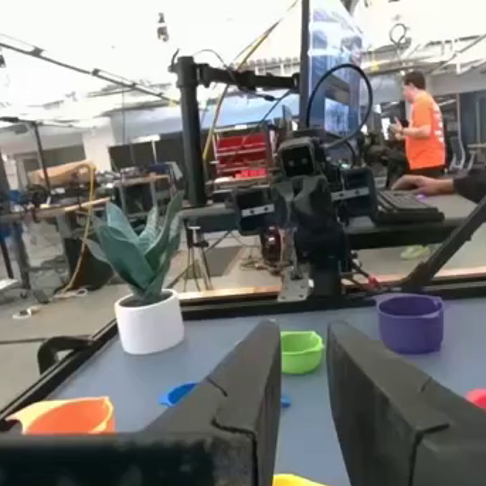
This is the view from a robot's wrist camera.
Aligning the TCP with the orange cup @ <80, 415> requires a shift to the left.
Ignoring sideways offset, the orange cup @ <80, 415> is ahead of the fingertips along the approach axis by 28 cm.
